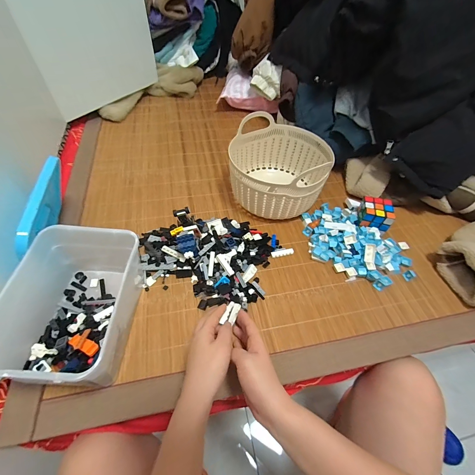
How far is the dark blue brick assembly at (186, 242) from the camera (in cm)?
49.2
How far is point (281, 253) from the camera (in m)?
0.537
